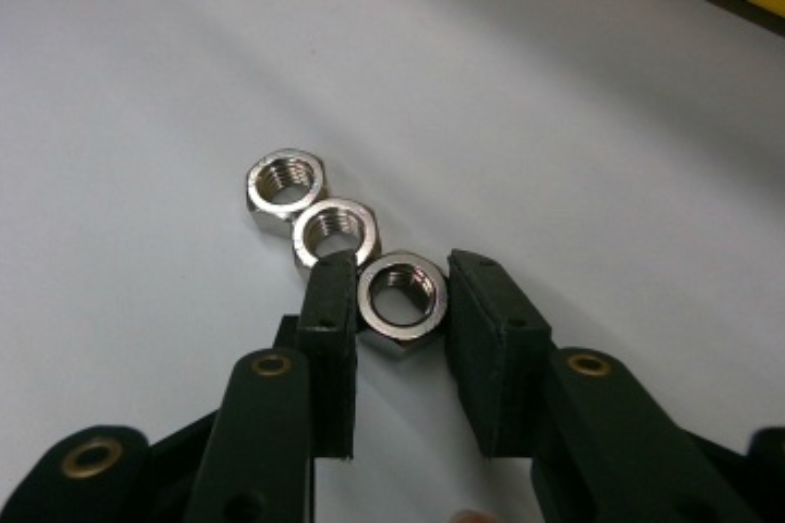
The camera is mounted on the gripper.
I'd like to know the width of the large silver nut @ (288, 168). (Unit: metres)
Around 0.023 m, I'd say.
